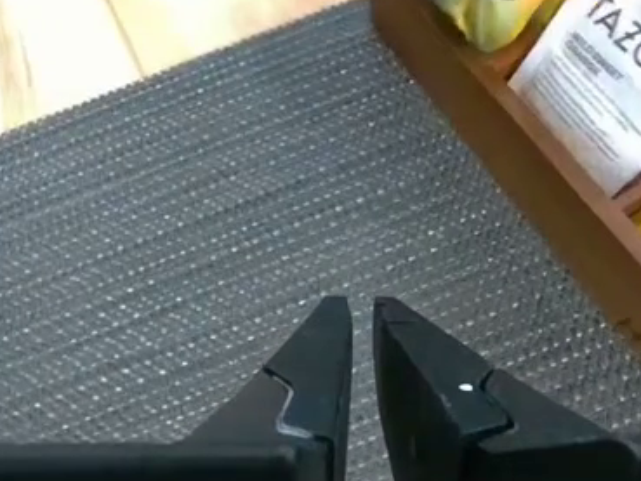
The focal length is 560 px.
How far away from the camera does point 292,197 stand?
271 millimetres

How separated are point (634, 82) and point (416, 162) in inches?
3.79

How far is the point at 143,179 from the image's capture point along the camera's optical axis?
285 mm

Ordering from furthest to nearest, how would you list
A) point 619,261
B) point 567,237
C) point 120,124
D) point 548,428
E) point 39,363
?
1. point 120,124
2. point 39,363
3. point 567,237
4. point 619,261
5. point 548,428

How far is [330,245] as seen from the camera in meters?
0.259

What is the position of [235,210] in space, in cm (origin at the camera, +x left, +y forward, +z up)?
(4.1, 27.2, 1.4)

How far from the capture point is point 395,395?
90mm

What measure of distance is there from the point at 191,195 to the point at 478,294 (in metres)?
0.143

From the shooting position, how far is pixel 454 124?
27.1 centimetres

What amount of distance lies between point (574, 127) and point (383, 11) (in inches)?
4.52

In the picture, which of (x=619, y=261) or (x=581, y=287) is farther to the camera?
(x=581, y=287)

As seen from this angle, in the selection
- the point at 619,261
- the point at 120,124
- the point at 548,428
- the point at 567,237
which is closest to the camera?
the point at 548,428

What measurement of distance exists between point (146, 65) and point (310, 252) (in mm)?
148

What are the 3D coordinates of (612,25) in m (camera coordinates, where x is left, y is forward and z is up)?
(-0.112, 0.215, 0.083)

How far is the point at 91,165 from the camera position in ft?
0.958

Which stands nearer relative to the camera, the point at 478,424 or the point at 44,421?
the point at 478,424

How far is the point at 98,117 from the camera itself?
0.302 meters

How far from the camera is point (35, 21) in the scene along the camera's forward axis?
33.5cm

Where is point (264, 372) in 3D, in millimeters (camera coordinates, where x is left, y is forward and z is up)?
(7, 74, -17)

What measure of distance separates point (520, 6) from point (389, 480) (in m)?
0.195

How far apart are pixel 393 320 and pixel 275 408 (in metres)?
0.035

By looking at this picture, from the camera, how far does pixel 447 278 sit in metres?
0.248
